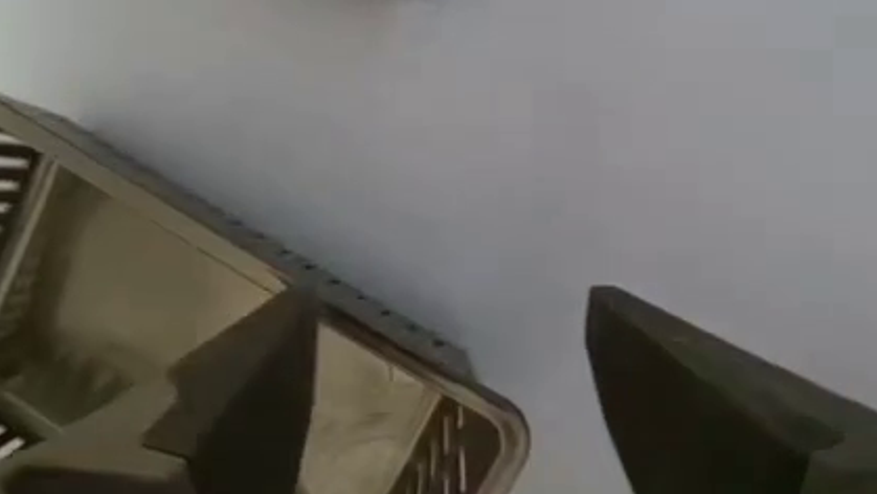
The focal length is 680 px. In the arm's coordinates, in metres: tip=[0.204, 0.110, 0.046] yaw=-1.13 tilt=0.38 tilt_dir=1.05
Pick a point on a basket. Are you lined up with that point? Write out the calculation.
Basket: at (1, 275)
Going straight down, the gripper lands at: (497, 267)
Error right in the image ≈ -0.139 m
Error up in the image ≈ -0.006 m
Image right, in the arm's axes = (cos(yaw), sin(yaw)) = (cos(-1.13), sin(-1.13)) = (0.427, -0.904)
Image up, in the arm's axes = (-sin(yaw), cos(yaw)) = (0.904, 0.427)
Move = error right × image right + error up × image up = -0.139 × (0.427, -0.904) + (-0.006) × (0.904, 0.427) = (-0.065, 0.123) m
New position = tip + move = (0.204, 0.110) + (-0.065, 0.123) = (0.139, 0.233) m
Distance to move = √((-0.065)² + 0.123²) = 0.139 m
Lined up (within 0.02 m)? 0.139 ≥ 0.02, so no
